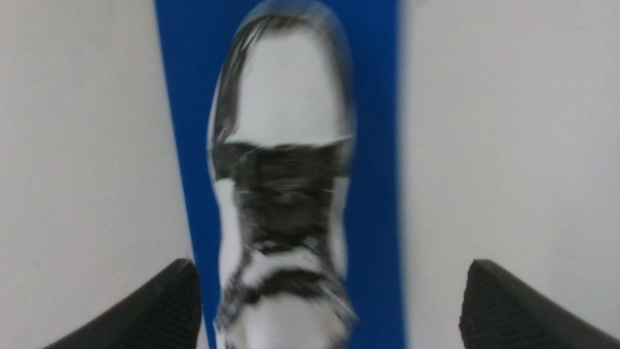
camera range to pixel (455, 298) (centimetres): 22.0
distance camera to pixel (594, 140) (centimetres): 21.1
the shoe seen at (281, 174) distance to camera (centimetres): 16.1
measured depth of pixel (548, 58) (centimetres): 20.1
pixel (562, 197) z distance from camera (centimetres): 21.5
